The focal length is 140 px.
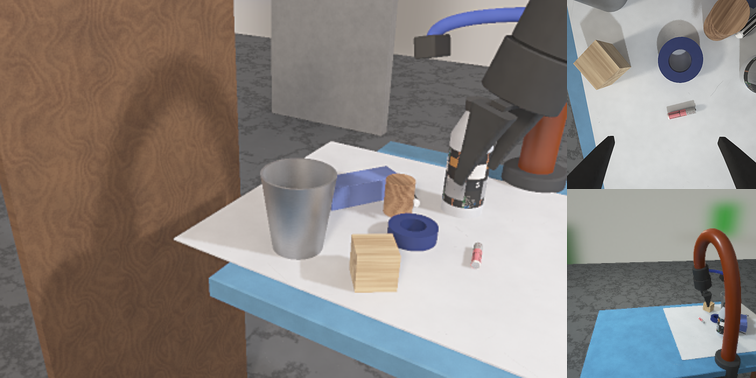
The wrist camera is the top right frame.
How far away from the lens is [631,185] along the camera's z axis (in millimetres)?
276

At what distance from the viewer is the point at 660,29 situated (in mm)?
206

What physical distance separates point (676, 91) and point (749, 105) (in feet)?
0.364

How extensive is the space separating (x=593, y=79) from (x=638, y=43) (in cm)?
8.2

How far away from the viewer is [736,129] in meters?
0.226

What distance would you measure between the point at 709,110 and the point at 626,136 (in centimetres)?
14.7

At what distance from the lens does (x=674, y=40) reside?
0.189 meters

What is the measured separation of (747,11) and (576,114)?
0.292 meters

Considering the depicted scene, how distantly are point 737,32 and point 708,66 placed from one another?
0.055 m

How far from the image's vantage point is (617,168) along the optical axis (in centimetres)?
27.1

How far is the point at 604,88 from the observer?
0.237 metres

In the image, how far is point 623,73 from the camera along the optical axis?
227 millimetres

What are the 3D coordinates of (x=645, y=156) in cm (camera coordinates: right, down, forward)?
(-2.9, 11.2, 25.8)

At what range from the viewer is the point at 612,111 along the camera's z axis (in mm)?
245

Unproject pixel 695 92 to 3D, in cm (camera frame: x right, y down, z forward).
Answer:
(5.2, -0.3, 22.0)

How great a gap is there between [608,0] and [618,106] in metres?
0.151

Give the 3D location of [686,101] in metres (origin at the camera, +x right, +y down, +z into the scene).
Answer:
(0.040, 0.011, 0.225)

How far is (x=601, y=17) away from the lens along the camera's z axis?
8.35 inches
